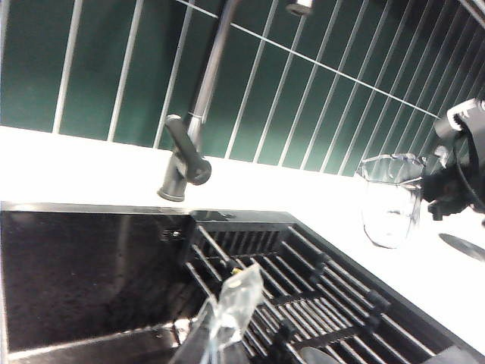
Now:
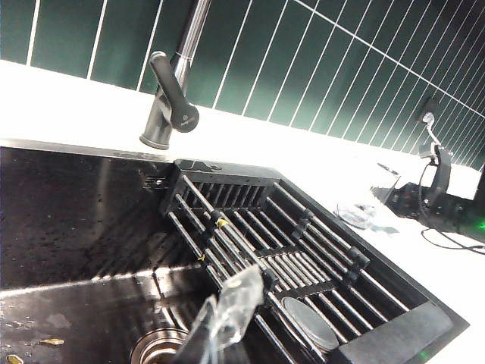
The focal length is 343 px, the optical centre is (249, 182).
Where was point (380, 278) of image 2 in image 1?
[402, 322]
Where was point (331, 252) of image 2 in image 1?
[350, 296]
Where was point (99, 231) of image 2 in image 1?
[120, 285]
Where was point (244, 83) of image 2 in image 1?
[254, 133]
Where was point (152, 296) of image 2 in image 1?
[172, 349]
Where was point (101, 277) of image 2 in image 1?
[122, 331]
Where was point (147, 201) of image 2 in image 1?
[165, 253]
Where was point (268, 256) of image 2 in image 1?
[286, 304]
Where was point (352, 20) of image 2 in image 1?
[353, 67]
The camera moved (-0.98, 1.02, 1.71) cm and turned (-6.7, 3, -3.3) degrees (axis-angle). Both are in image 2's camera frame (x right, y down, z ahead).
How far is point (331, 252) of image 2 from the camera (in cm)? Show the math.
Match in image 1: (350, 296)
Lens distortion: small
Corrected for the turn = (350, 296) rotated by (6.7, -3, 3.3) degrees = (323, 257)
Disparity in x = 323 - 331 = -8 px, too small to triangulate
Depth by eye ~ 53.3 cm
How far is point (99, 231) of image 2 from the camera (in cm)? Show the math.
Match in image 1: (120, 285)
Lens distortion: small
Corrected for the turn = (120, 285) rotated by (6.7, -3, 3.3) degrees = (98, 236)
Disparity in y = 236 - 231 = 5 px, too small to triangulate
Depth by eye ~ 48.2 cm
